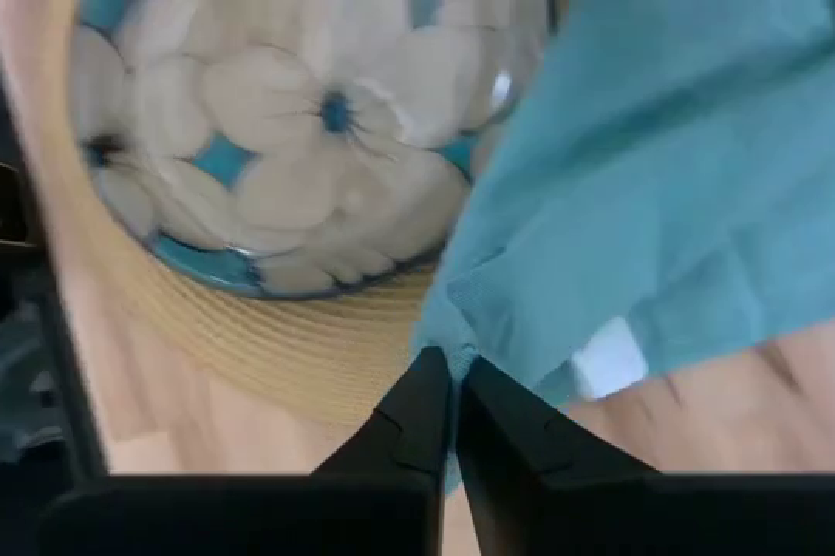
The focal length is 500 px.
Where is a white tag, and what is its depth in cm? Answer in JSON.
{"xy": [613, 355], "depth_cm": 19.8}
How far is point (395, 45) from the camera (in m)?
0.218
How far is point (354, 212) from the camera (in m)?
0.214
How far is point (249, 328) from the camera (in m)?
0.232
